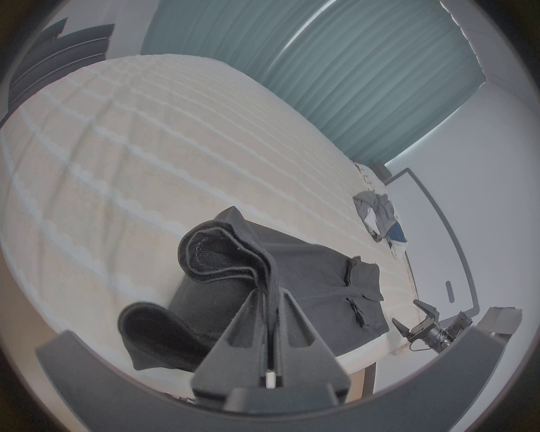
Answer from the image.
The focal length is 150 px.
As the crow flies, the surface at (358, 221) to the surface at (355, 216) is 0.022 m.
As the crow flies, the surface at (363, 222) to the surface at (161, 233) is 0.642 m.
As the crow flies, the surface at (279, 243) to the surface at (287, 150) is 0.319 m.
Given the surface at (161, 233) and the surface at (355, 216), the farther one from the lens is the surface at (355, 216).
The camera's distance to the surface at (358, 221) comes out to 0.505 m.
From where the picture was taken, the surface at (287, 150) is about 0.420 m away.
